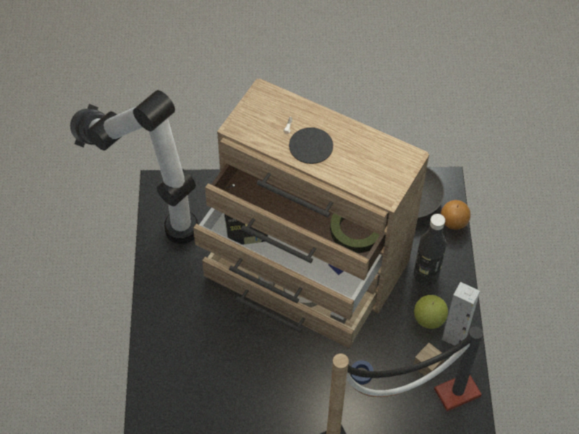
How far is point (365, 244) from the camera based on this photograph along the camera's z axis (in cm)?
239.8

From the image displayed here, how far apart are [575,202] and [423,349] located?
1505 mm

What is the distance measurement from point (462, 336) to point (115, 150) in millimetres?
1775

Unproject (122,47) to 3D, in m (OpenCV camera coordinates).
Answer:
(-0.606, -0.617, 4.193)

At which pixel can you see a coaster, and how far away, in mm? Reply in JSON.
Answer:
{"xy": [310, 145], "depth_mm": 2361}

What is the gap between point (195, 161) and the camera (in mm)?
3915

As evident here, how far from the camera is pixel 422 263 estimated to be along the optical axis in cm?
260.2

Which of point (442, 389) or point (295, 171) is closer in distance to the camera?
point (295, 171)

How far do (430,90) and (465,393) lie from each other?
5.904 ft

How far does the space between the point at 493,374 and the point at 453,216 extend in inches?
37.30

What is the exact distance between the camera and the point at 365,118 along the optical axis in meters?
4.024

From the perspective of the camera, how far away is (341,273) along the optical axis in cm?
248.0

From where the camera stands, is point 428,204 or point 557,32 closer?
point 428,204

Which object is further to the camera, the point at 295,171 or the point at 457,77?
the point at 457,77

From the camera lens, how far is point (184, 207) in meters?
2.628

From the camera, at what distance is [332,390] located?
219.0 cm

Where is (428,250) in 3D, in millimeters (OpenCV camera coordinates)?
(308, 74, 2550)

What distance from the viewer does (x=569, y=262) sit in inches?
145.99
